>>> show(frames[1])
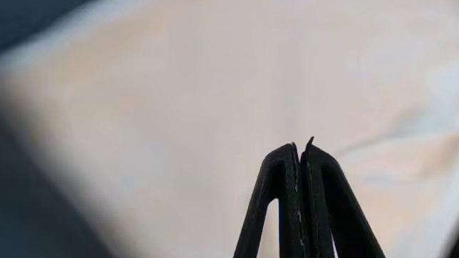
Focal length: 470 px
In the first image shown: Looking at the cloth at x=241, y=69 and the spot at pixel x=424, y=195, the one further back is the spot at pixel x=424, y=195.
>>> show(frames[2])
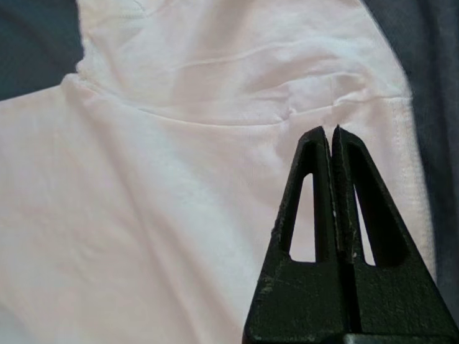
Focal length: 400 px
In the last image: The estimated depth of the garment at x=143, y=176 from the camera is 10.9 inches.
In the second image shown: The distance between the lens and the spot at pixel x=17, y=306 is 15.2 inches.
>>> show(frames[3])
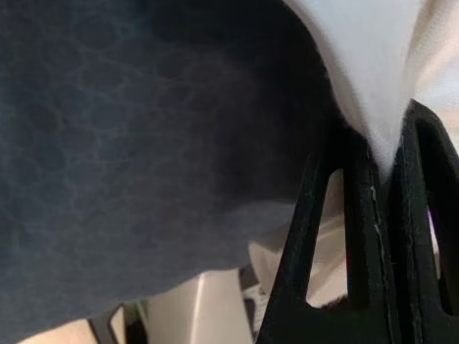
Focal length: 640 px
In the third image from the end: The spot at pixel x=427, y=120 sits 14.4 inches from the camera.
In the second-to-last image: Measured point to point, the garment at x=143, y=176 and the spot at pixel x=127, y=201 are 1.3 inches apart.
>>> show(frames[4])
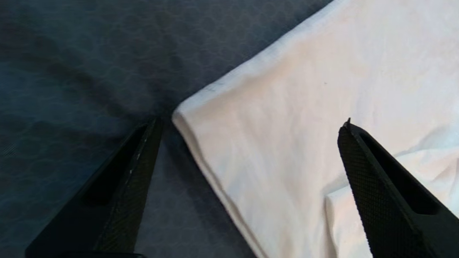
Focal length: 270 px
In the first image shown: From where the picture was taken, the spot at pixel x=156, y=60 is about 6.8 inches away.
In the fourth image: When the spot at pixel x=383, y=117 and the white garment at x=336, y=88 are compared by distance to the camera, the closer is the white garment at x=336, y=88.
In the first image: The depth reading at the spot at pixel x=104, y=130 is 6.1 inches.
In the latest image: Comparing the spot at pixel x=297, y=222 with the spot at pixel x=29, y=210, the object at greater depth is the spot at pixel x=297, y=222.
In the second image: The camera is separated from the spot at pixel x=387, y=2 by 7.6 inches.
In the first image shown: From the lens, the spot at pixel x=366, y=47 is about 11.9 inches away.
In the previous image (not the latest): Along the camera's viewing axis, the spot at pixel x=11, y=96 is 5.4 inches out.
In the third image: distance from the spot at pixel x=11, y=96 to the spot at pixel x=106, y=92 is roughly 0.7 inches
